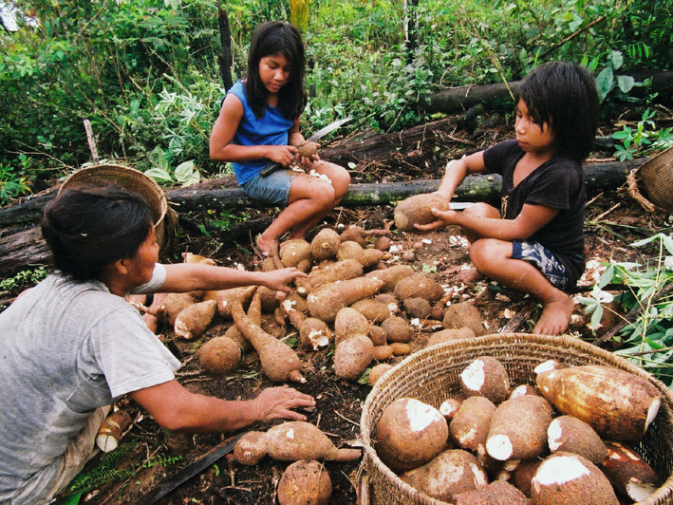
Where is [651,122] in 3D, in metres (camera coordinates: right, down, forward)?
(2.52, -1.04, 3.63)

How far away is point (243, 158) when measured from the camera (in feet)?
10.4

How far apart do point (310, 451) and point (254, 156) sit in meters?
2.11

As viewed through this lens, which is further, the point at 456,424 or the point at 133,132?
the point at 133,132

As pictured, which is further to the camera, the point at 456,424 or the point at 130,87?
the point at 130,87

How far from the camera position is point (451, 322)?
2.40m

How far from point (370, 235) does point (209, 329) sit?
4.76ft

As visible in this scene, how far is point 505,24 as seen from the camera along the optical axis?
513 cm

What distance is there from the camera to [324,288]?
2567 mm

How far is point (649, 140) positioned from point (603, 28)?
4.34 ft

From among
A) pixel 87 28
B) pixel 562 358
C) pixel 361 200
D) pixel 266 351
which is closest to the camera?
pixel 562 358

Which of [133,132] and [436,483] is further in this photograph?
[133,132]

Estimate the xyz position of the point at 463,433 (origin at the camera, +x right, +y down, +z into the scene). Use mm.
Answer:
(467, 666, 1642)

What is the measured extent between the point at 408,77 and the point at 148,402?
14.4 ft

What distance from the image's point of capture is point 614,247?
10.2 feet

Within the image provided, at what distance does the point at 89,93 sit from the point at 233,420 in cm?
524

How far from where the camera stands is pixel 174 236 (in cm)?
356

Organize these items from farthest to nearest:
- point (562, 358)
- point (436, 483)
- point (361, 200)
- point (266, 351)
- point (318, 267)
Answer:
point (361, 200) → point (318, 267) → point (266, 351) → point (562, 358) → point (436, 483)

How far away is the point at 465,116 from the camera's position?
4.67m

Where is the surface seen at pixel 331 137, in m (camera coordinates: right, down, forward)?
(-0.06, -1.28, 4.90)

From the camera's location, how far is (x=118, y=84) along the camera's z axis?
564 centimetres

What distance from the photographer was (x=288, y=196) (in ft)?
10.7

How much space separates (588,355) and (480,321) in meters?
0.69
